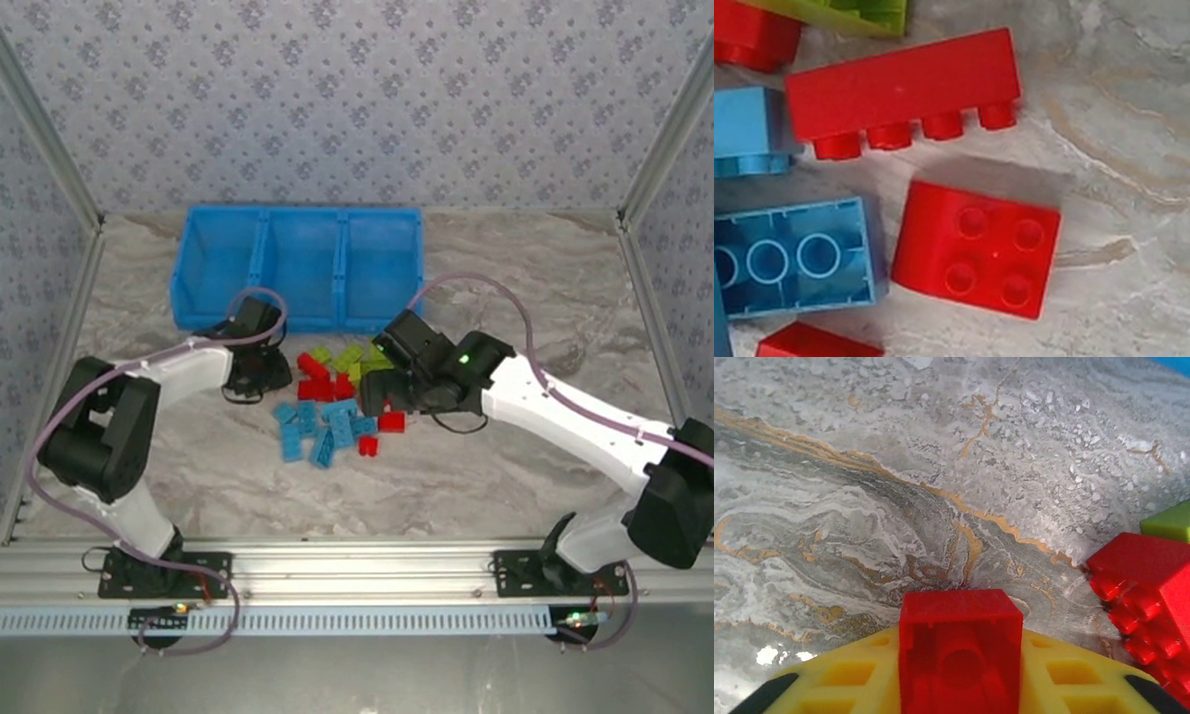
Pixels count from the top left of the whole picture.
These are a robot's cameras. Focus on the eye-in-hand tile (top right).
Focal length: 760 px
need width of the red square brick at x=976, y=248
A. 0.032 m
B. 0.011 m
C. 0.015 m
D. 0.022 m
A
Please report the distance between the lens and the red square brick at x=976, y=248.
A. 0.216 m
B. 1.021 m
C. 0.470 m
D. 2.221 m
A
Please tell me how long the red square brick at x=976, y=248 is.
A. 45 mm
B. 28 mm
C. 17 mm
A
